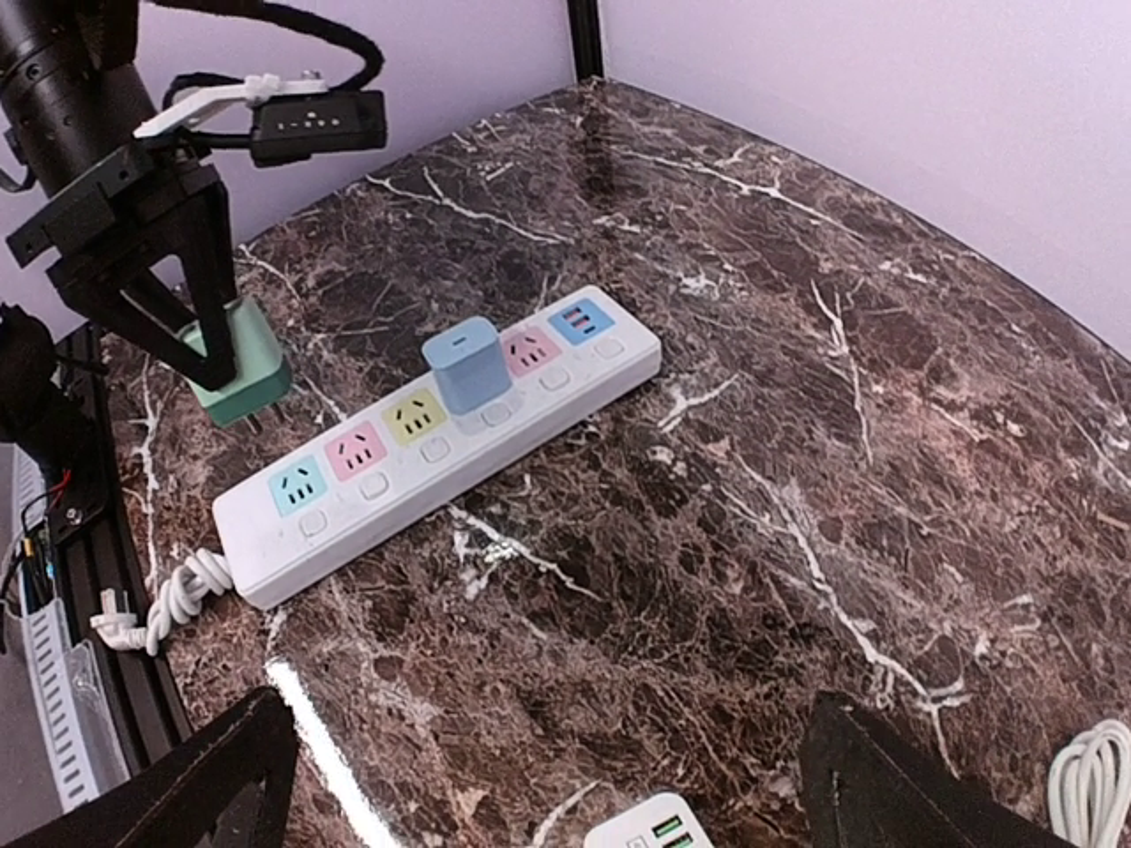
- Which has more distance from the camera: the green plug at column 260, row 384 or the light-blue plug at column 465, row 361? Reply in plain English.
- I think the light-blue plug.
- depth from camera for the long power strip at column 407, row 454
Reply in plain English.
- Maybe 34.9 cm.
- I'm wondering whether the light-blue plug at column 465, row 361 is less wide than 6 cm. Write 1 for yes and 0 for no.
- 1
